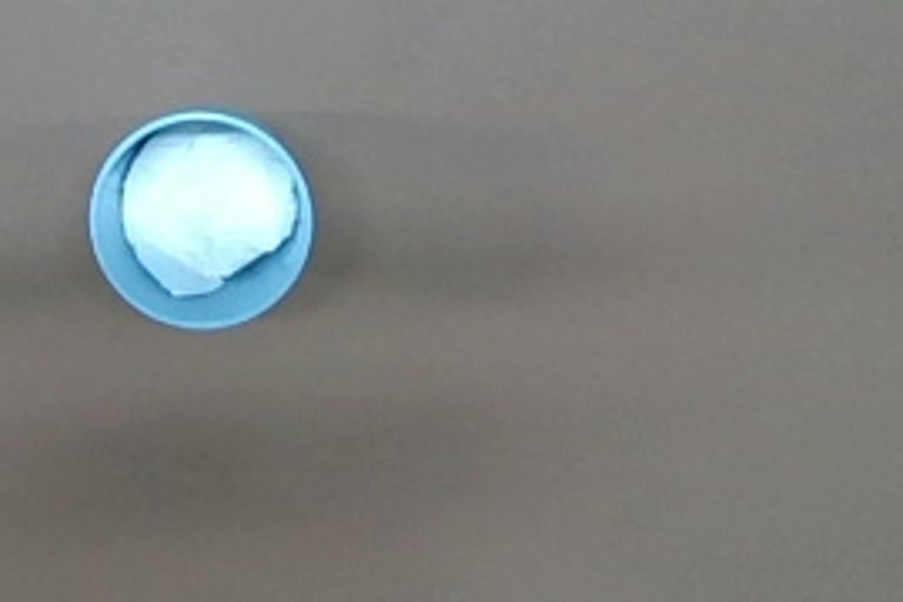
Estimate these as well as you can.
**Would you mind estimating how wide the outer cup at <279, 269> is (millimetres)?**
Just about 85 millimeters.

**Give the depth of the outer cup at <279, 269> relative to the camera. In millimetres, please.**
Roughly 493 millimeters from the viewpoint.

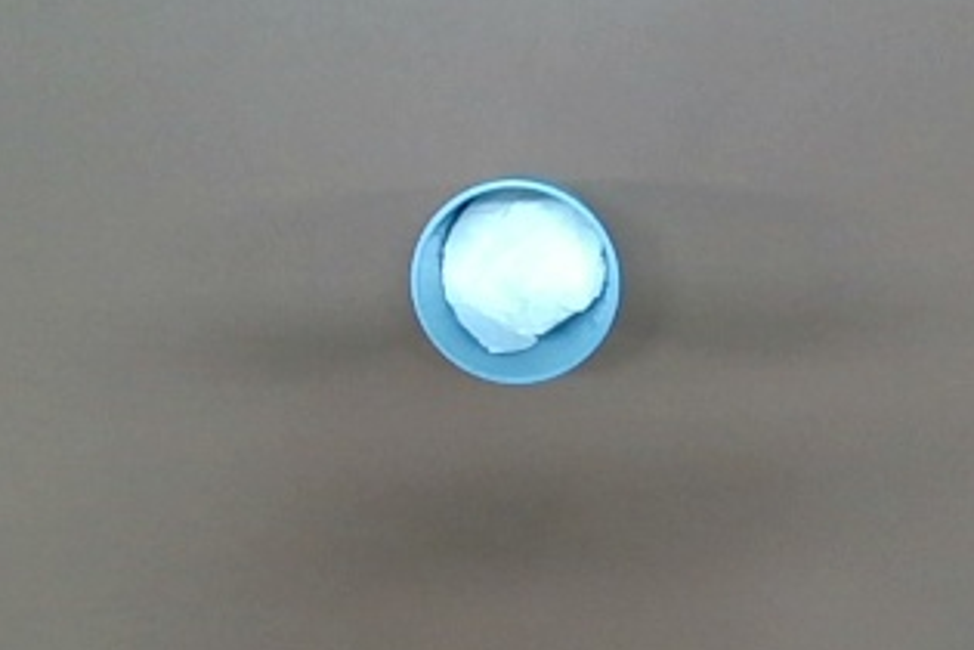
**Give the depth of the outer cup at <564, 351> relative to the camera. In millimetres, please.**
Roughly 486 millimeters from the viewpoint.

